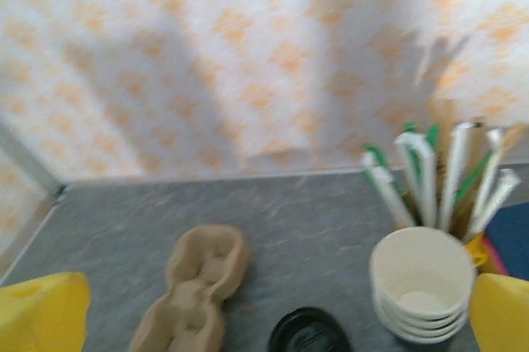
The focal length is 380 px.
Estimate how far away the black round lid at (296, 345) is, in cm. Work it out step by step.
Physical size ≈ 9.2 cm
Endpoints: (267, 345), (349, 345)
Apparent size = 349 − 267 = 82 px
Distance from the camera = focal length × physical size ÷ apparent size = 380 × 9.2 ÷ 82 = 42.6 cm
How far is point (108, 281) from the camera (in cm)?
63.6
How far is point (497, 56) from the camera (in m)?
0.504
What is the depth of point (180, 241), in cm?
56.5
